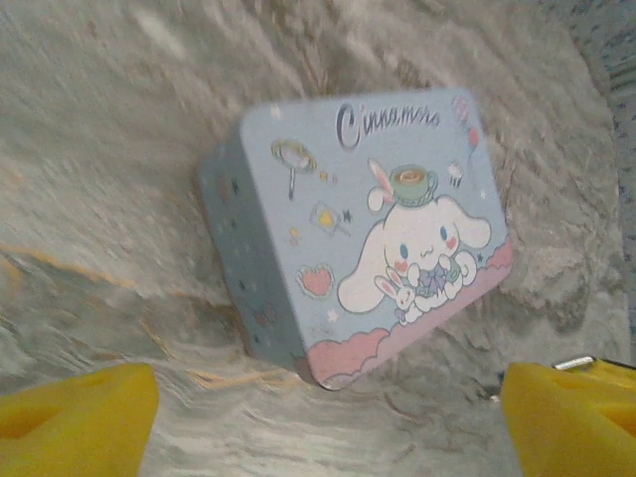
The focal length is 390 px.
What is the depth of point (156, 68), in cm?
21.4
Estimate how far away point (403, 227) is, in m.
0.205
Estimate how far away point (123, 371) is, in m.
0.084
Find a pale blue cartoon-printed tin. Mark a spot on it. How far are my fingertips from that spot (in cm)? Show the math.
Where the fingertips would meet: at (328, 385), depth ≈ 9.3 cm
Pale blue cartoon-printed tin: at (354, 214), depth ≈ 18.6 cm
Ahead = object depth − fingertip depth = 18.6 − 9.3 = 9.3 cm
Right of the fingertips ≈ 1.4 cm
Down from the fingertips ≈ -4.7 cm
Straight-line distance = √(ahead² + right² + down²) = √(9.3² + 1.4² + (-4.7)²) = 10.5 cm
